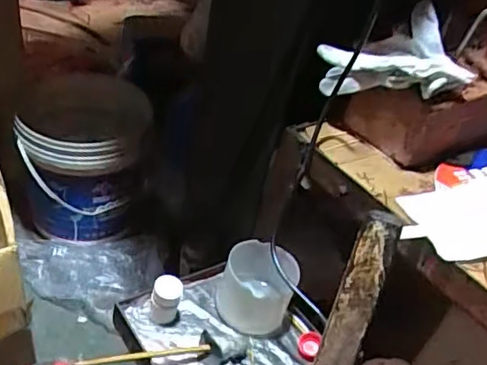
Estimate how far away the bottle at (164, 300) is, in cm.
66.2
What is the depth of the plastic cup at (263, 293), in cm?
67.0
